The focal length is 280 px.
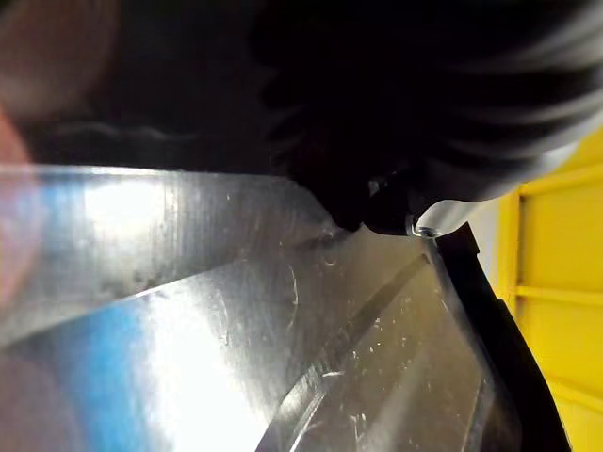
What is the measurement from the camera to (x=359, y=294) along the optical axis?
0.318ft

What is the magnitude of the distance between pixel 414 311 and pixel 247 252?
3.27 inches

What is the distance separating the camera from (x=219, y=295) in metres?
0.07

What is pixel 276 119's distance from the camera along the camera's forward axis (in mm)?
67

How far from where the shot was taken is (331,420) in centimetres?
7.6

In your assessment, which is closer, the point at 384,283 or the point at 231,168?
the point at 231,168

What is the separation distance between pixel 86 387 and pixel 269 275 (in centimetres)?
4.2

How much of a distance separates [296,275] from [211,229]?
2.8 cm

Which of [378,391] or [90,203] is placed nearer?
[90,203]

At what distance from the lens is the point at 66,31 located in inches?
1.77

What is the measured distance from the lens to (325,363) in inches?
3.23

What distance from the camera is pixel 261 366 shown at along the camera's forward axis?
6.9cm

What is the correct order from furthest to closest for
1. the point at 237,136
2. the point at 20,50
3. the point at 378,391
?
the point at 378,391, the point at 237,136, the point at 20,50

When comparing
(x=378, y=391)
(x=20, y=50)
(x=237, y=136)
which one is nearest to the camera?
(x=20, y=50)

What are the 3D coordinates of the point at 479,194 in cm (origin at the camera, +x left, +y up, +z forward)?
(-3.6, 0.9, 6.1)

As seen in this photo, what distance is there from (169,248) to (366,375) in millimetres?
69

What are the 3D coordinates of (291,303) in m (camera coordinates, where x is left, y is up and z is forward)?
(0.005, -0.019, 0.079)

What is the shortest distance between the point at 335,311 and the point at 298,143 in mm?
51

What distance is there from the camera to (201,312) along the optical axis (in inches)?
2.43

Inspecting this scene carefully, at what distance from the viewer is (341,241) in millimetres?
94

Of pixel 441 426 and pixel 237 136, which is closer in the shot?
pixel 237 136

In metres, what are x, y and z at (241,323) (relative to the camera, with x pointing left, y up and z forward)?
(0.016, -0.021, 0.068)

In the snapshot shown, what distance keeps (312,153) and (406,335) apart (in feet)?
0.26
